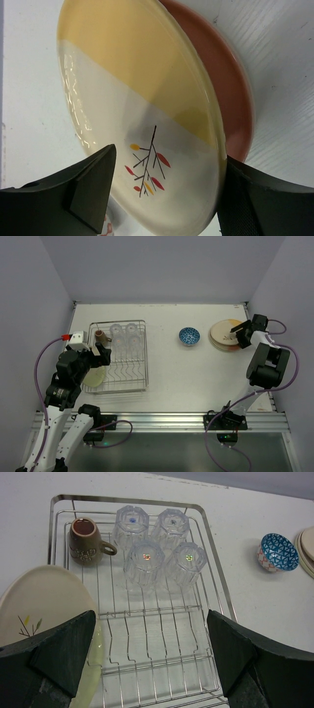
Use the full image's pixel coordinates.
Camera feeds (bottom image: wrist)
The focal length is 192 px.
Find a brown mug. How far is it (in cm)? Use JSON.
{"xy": [84, 540], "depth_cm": 33.1}
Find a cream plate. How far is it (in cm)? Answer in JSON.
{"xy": [44, 600], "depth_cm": 23.7}
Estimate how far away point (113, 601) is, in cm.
40.7
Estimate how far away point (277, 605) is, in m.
0.515
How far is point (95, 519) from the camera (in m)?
0.474
